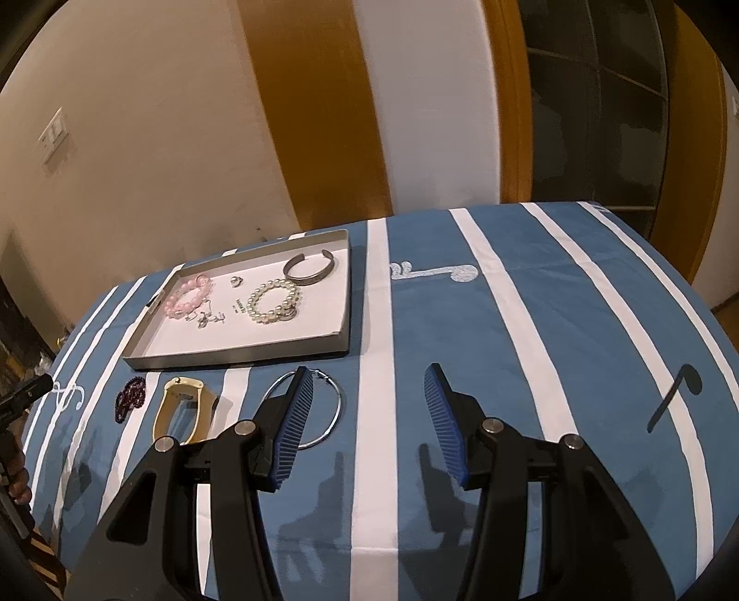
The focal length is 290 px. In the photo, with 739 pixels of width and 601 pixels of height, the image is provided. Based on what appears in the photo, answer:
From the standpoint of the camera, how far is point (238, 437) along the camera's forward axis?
7.0cm

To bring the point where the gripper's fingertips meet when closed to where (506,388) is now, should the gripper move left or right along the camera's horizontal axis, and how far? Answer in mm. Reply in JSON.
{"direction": "right", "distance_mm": 103}

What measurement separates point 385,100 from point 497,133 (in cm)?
18.8

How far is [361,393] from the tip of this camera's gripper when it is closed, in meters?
0.093

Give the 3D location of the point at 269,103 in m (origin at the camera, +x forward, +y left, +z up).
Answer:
(0.335, 0.151, 0.297)

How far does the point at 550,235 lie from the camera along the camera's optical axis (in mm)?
336

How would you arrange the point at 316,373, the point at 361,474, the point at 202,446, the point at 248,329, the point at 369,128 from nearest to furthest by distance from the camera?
the point at 202,446
the point at 361,474
the point at 316,373
the point at 248,329
the point at 369,128

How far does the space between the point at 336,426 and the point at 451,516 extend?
0.105 meters

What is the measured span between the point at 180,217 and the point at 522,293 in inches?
23.53

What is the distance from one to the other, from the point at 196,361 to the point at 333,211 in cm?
32.1

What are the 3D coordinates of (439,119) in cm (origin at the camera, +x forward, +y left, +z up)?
(36.8, -11.0, 28.0)

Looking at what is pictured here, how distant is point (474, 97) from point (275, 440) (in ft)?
1.586

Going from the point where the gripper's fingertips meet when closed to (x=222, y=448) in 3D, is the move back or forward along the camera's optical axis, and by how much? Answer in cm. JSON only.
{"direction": "back", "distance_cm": 6.4}

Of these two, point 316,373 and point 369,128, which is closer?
point 316,373

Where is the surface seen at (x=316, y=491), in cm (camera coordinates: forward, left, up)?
(15.8, 3.6, -12.8)

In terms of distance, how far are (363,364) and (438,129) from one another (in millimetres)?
369

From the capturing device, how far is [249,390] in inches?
9.12

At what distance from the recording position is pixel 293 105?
1.119ft

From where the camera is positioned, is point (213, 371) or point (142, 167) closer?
point (213, 371)

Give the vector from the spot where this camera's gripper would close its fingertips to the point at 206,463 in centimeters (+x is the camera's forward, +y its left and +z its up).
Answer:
(-6.5, 5.0, -1.2)

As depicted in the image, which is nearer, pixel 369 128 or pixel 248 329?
pixel 248 329

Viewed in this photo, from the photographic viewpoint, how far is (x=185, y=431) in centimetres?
20.2

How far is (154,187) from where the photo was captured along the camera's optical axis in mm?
415

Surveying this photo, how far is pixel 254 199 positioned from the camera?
45.7cm

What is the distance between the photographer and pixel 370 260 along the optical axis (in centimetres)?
35.6

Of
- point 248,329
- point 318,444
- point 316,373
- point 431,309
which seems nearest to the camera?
point 318,444

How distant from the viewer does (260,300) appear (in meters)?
0.330
